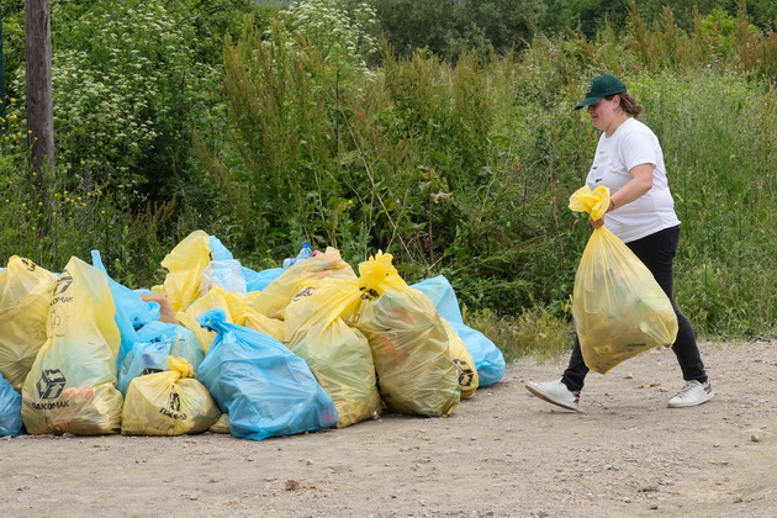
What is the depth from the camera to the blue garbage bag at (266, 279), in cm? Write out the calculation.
Edges: (242, 270), (284, 270)
Real span across the line of sight ~ 24.5 cm
Apparent span = 284 - 242 = 42 px
Focal length ~ 2130 px
Distance from the camera = focal length * real span / apparent span = 2130 * 24.5 / 42 = 1242.5 cm
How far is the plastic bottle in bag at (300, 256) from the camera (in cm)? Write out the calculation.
Edges: (282, 267), (313, 251)
Real span across the line of sight ~ 19.4 cm
Apparent span = sqrt((313 - 282)**2 + (267 - 251)**2) = 35 px
Distance from the camera = focal length * real span / apparent span = 2130 * 19.4 / 35 = 1180.6 cm
